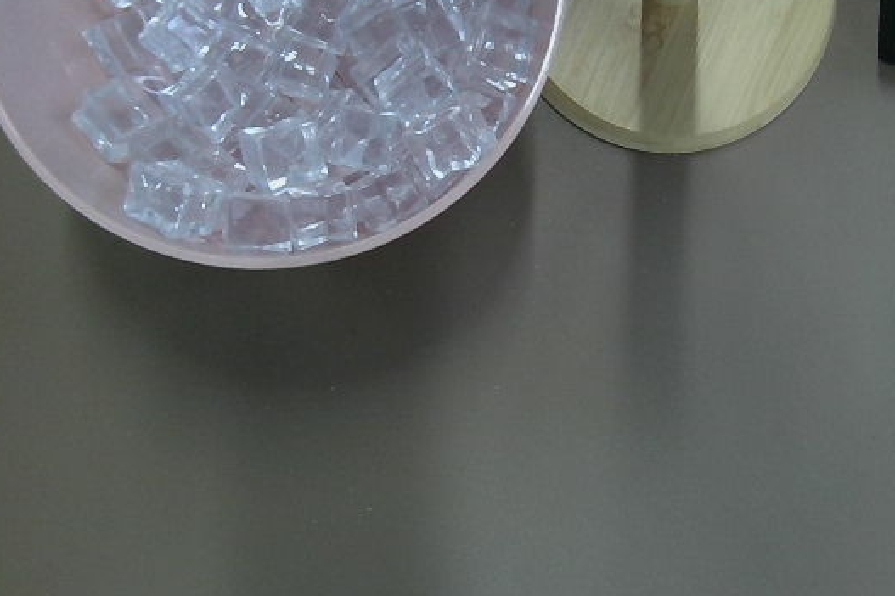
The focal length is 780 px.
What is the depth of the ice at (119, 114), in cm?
28.8
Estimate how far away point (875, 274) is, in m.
0.353
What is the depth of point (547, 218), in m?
0.352
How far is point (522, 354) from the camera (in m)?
0.347
